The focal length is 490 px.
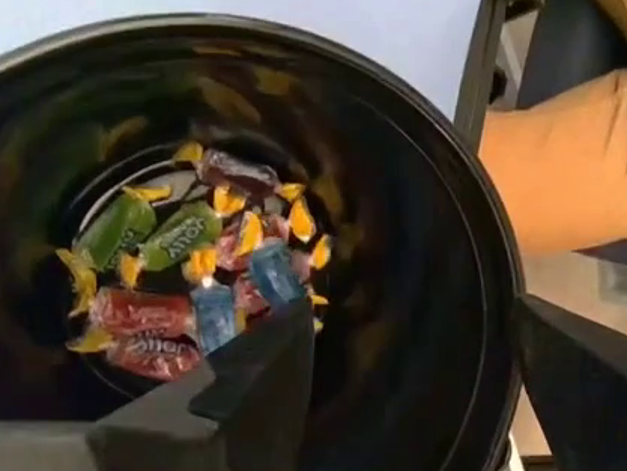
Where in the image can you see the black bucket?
(451, 262)

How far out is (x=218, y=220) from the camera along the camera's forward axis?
20.3cm

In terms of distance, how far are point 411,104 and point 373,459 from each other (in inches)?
4.66

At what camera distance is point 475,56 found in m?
0.250

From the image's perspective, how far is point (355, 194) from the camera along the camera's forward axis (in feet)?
0.618

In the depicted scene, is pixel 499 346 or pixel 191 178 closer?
pixel 499 346

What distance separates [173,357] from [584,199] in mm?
491

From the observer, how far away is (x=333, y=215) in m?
0.210

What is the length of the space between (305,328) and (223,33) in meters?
0.066

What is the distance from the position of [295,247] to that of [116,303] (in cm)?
7.3

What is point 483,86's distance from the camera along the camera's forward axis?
0.834ft

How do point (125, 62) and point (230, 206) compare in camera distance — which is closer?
point (125, 62)

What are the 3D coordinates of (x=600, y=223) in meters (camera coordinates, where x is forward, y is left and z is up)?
(0.539, -0.338, 0.014)

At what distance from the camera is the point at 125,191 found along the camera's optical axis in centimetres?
19.3

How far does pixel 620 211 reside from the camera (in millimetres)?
531

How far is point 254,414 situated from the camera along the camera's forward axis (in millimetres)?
72

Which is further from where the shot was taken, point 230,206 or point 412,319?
point 230,206

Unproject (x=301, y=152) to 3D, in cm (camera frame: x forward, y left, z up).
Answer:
(19.3, 0.4, 3.2)
